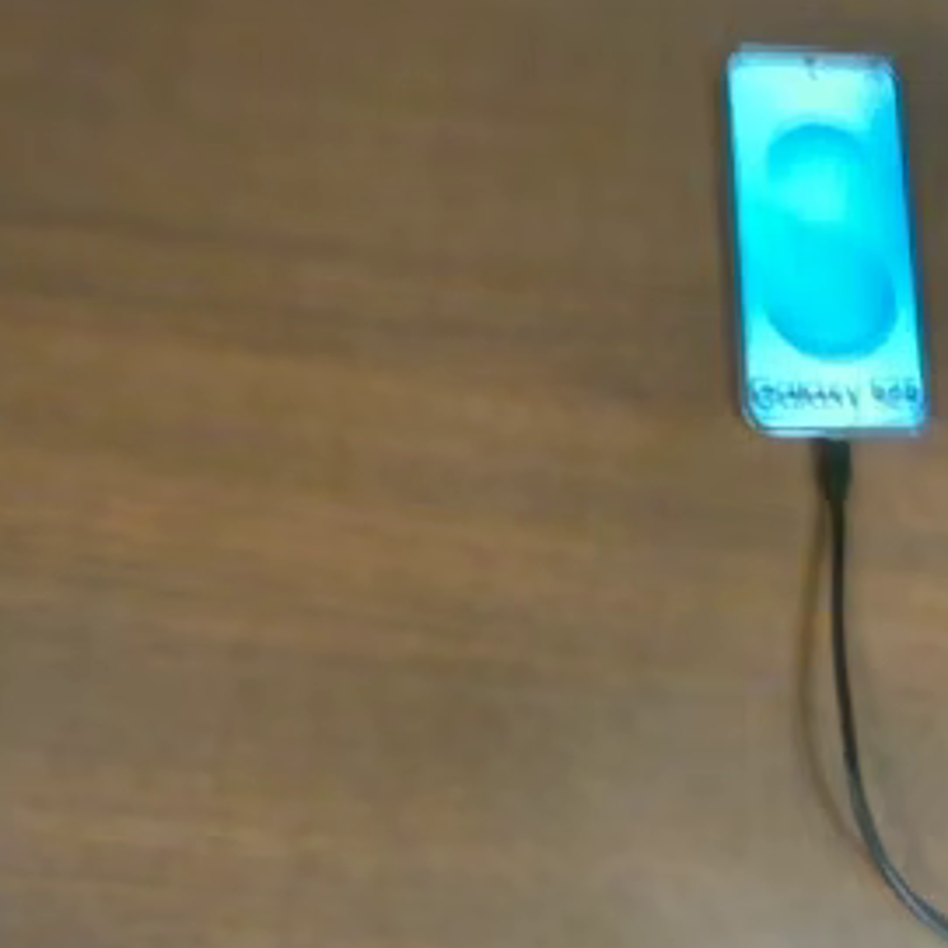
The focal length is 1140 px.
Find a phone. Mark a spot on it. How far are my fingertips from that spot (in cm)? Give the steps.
Where the fingertips would meet: at (453, 861), depth ≈ 9.5 cm
Phone: at (830, 334), depth ≈ 42.1 cm
Forward = object depth − fingertip depth = 42.1 − 9.5 = 32.6 cm
Right of the fingertips ≈ 13.7 cm
Down from the fingertips ≈ -8.0 cm
Total distance = √(forward² + right² + down²) = √(32.6² + 13.7² + (-8.0)²) = 36.3 cm
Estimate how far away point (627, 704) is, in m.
0.395
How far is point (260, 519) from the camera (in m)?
0.391
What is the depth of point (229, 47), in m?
0.421
